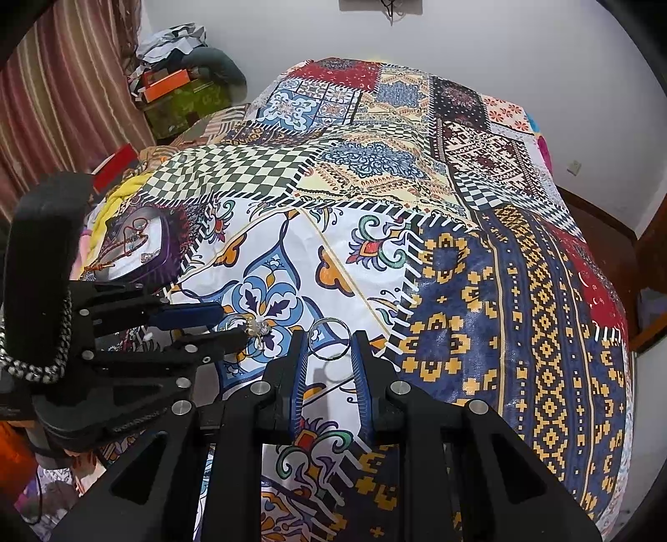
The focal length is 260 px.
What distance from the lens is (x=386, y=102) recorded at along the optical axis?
1.589 feet

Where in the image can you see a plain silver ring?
(329,337)

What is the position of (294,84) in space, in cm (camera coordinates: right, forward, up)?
(-7.5, 49.8, 46.4)

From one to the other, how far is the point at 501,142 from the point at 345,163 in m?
0.427

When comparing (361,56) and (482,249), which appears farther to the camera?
(361,56)

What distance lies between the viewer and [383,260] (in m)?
0.180

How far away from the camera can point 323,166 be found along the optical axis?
250 millimetres

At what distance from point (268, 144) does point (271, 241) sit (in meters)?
0.340

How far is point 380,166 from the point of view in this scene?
0.886 feet

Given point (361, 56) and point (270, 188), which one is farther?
point (361, 56)

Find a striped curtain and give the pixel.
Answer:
[63,104]

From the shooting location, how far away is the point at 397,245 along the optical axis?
18.3 centimetres

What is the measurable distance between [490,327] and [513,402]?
4.5 cm

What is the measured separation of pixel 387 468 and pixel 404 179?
244 millimetres

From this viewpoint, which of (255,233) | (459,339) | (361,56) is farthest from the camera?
(361,56)

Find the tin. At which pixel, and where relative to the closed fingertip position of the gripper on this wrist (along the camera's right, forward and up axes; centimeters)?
(167, 250), offset (-14.2, 6.9, 5.9)

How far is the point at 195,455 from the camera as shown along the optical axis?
5.5cm

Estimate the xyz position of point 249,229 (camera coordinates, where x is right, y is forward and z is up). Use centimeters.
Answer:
(-6.3, 20.5, 3.8)

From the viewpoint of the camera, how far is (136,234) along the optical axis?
0.217 meters

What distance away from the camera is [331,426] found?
0.125m
